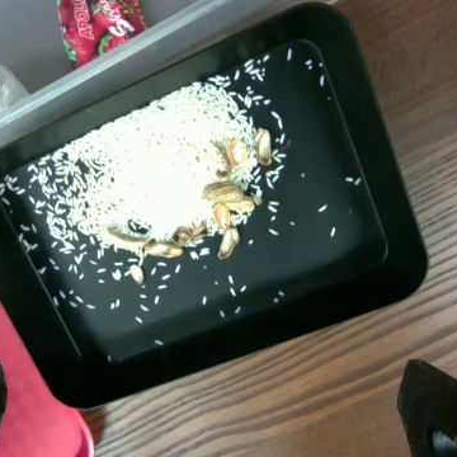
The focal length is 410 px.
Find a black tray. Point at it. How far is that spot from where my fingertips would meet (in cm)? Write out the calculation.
Where the fingertips would meet: at (200, 378), depth ≈ 9.5 cm
Black tray: at (348, 273), depth ≈ 29.5 cm
Forward = object depth − fingertip depth = 29.5 − 9.5 = 20.0 cm
Right of the fingertips ≈ 10.6 cm
Down from the fingertips ≈ -0.2 cm
Total distance = √(forward² + right² + down²) = √(20.0² + 10.6² + (-0.2)²) = 22.6 cm
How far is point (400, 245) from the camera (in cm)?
27.4
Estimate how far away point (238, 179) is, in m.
0.282
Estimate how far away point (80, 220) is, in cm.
29.9
